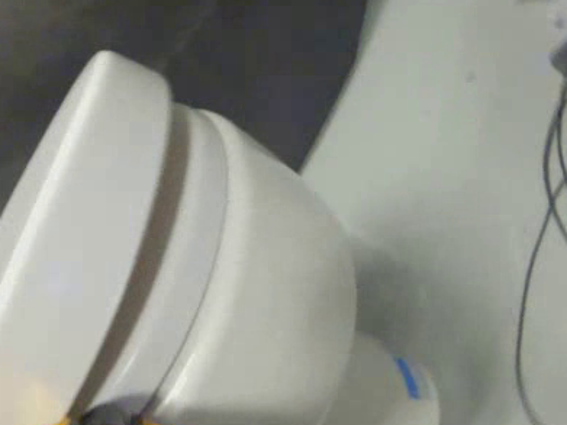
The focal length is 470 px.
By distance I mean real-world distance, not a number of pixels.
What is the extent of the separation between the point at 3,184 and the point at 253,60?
1.502ft

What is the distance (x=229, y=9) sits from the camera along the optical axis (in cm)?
70.1

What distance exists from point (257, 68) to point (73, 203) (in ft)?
2.229

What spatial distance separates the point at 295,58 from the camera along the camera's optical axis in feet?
2.586

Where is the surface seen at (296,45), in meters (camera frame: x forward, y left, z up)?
(0.783, -0.041, 0.326)

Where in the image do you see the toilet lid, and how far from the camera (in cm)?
(48, 283), 12.4 cm

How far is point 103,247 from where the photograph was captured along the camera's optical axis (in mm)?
135

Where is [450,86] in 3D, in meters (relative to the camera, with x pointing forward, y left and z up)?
(0.710, -0.282, 0.226)

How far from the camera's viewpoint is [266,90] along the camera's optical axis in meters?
0.777

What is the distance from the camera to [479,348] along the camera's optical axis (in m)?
0.497

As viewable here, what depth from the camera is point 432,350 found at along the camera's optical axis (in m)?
0.532

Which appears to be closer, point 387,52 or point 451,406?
point 451,406

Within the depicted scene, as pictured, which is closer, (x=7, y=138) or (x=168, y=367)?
(x=168, y=367)

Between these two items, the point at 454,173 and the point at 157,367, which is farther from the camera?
the point at 454,173

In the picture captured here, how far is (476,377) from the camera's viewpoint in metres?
0.479

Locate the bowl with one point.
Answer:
[279,299]

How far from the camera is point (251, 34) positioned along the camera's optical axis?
0.732 m
